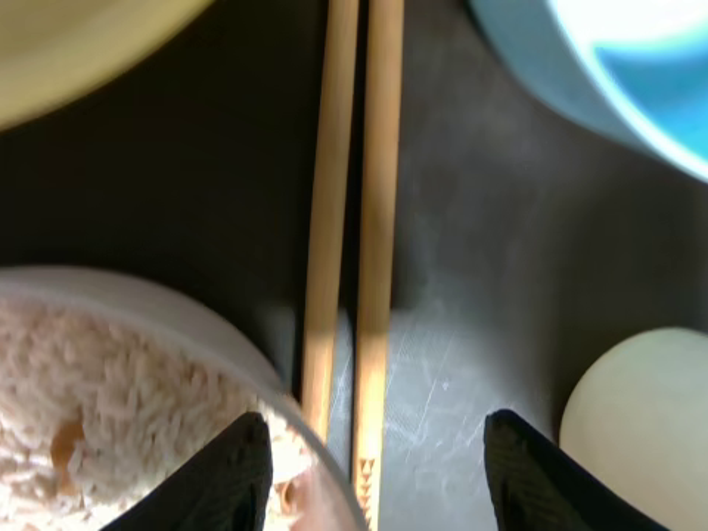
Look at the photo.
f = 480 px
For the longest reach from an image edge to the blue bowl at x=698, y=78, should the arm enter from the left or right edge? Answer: Left
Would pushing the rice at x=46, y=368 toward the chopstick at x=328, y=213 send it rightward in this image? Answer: Yes
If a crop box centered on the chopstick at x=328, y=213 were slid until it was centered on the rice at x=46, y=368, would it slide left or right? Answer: Left
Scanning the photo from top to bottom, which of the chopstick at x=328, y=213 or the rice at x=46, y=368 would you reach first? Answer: The chopstick
